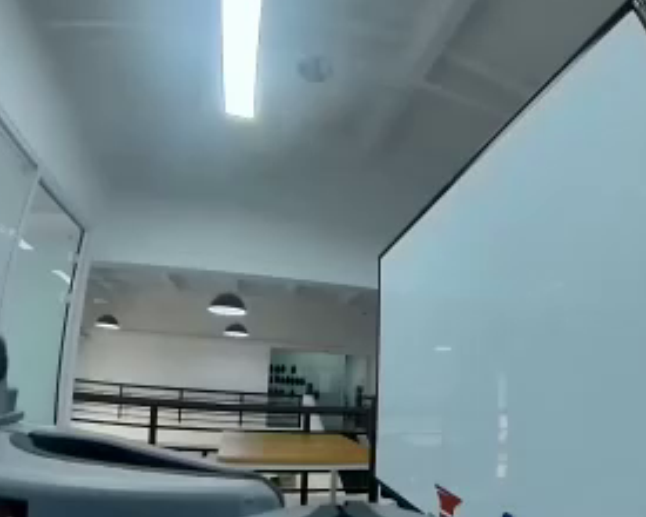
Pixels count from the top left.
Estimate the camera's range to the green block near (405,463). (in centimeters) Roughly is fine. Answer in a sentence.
I don't see the green block anywhere in the frame.
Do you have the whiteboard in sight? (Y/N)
Y
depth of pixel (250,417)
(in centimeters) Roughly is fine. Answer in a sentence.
That's 386 cm.
